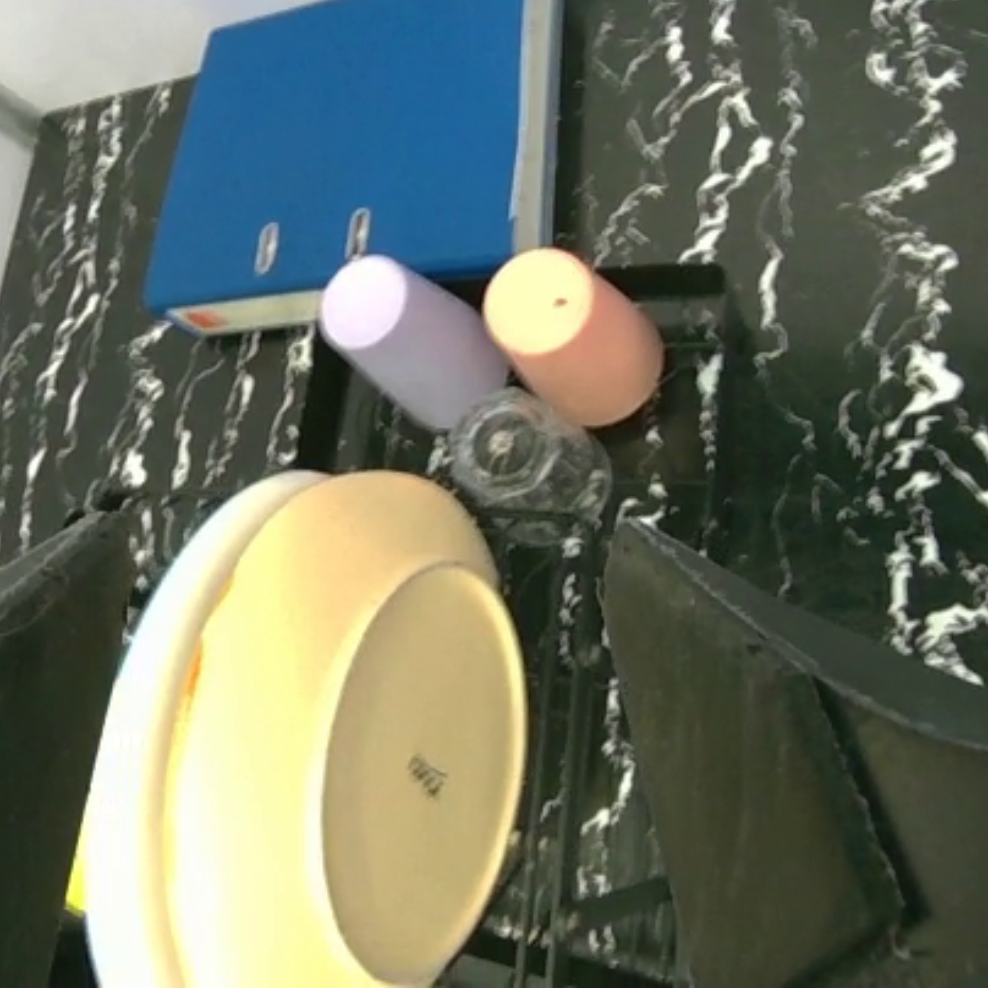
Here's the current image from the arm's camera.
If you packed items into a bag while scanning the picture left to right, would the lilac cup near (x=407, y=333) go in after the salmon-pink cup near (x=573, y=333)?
no
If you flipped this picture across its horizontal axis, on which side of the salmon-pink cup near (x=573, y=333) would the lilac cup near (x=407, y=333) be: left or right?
left
